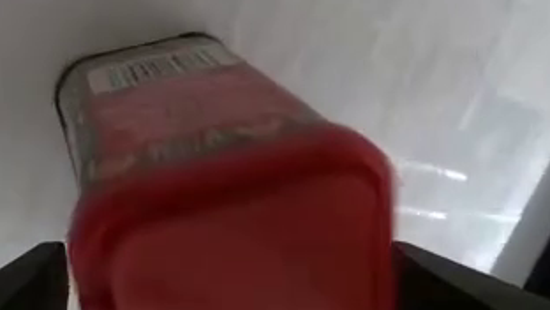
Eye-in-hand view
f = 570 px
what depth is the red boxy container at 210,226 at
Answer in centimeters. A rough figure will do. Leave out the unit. 8
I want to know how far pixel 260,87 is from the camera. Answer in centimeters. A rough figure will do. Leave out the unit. 11
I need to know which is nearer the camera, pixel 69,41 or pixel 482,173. pixel 69,41
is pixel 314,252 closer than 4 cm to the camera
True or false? false
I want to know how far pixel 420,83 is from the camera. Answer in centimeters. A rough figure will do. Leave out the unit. 19
